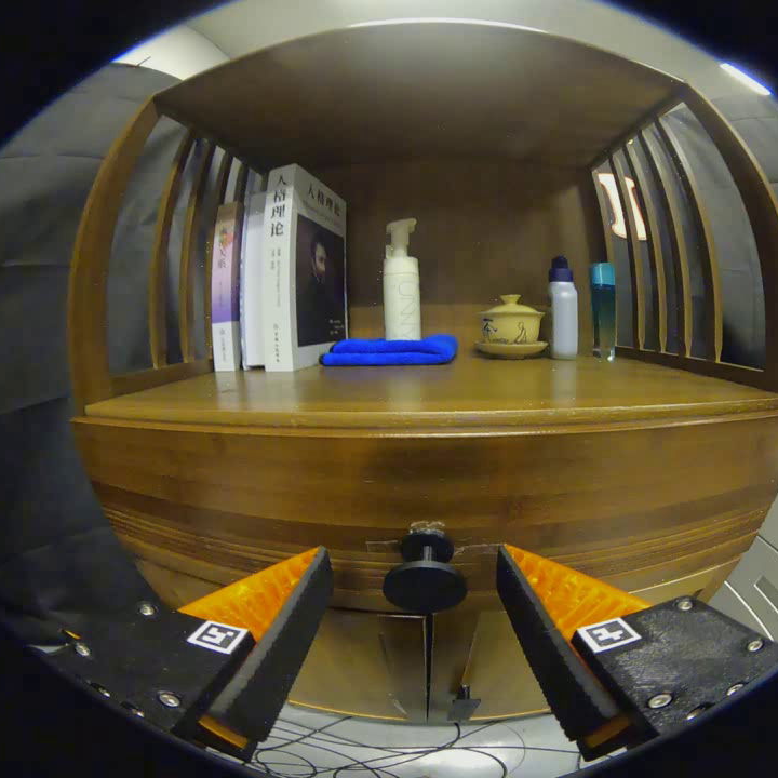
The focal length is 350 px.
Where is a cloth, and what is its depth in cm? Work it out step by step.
Position in the image: (390, 350)
Edge pixels: (324, 354), (456, 348)
Size in the image = sqrt((456 - 324)^2 + (354 - 348)^2) = 132 px
True size ≈ 13.6 cm
Distance = focal length * true size / size in the image = 350 * 13.6 / 132 = 36.1 cm
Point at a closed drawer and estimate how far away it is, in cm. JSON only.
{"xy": [436, 481], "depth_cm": 16.4}
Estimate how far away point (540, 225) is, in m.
0.446
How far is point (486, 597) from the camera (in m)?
0.176
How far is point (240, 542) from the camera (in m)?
0.183
